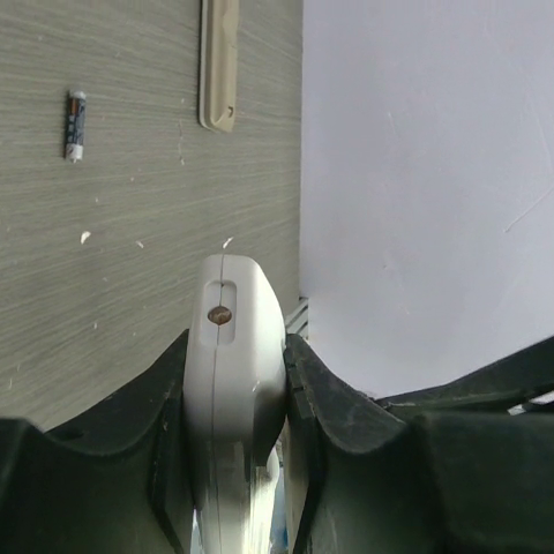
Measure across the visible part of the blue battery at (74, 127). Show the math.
Physical span: about 4.3 cm
Edge pixels: (73, 160), (77, 91)
Span in pixels = sqrt((77 - 73)^2 + (160 - 91)^2) = 69 px
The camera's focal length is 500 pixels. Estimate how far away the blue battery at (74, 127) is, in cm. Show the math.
Distance = focal length * physical span / span in pixels = 500 * 4.3 / 69 = 31.2 cm
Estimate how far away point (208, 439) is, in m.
0.10
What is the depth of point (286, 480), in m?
0.11
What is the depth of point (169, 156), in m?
0.42
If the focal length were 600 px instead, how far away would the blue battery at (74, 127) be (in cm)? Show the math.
Distance = focal length * physical span / span in pixels = 600 * 4.3 / 69 = 37.4 cm
